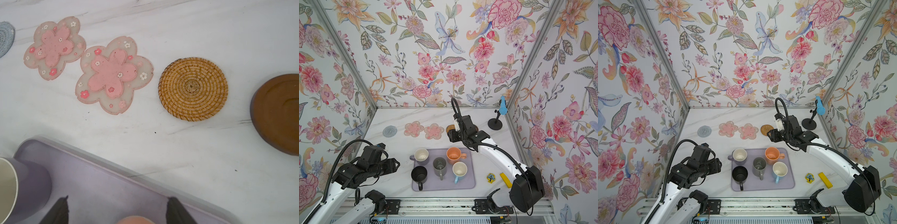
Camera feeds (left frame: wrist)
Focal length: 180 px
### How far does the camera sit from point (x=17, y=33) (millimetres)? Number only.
401

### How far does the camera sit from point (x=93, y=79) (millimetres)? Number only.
343

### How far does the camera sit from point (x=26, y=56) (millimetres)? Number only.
377

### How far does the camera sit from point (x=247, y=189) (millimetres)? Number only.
274

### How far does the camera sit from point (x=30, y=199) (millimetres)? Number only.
234

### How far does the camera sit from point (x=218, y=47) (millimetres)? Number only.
341

